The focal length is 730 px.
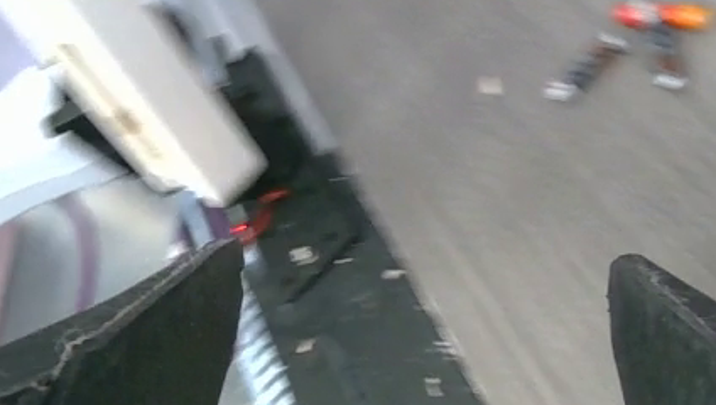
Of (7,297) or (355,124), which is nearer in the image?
(355,124)

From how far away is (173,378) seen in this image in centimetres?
11.6

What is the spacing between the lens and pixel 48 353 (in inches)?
3.63

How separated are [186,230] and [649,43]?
13.86 inches

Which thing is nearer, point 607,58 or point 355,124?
point 607,58

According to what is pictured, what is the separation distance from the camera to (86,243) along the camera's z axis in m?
0.65

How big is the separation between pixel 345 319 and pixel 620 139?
0.18 metres

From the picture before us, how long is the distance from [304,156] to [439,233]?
121 mm

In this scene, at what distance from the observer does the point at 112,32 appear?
0.18 metres

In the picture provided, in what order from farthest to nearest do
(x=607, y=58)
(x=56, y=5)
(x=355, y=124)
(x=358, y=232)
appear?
(x=355, y=124)
(x=358, y=232)
(x=607, y=58)
(x=56, y=5)

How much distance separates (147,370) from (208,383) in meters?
0.03

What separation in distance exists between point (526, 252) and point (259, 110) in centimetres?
22.5

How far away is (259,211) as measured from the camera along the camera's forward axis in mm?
489

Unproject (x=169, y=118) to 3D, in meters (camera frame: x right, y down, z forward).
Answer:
(-0.048, -0.022, 0.194)

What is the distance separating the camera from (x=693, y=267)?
0.29m

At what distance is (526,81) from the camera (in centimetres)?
38.0

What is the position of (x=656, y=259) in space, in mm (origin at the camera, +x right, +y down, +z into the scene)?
(130, 25, 307)

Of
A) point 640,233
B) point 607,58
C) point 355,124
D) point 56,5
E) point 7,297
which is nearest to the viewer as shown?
point 56,5

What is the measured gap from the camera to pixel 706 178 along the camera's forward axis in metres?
0.30

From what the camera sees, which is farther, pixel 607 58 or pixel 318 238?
pixel 318 238

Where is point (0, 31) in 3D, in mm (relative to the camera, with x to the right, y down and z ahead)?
(-321, -156, 692)

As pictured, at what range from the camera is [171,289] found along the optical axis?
4.61 inches

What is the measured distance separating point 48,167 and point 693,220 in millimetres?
323
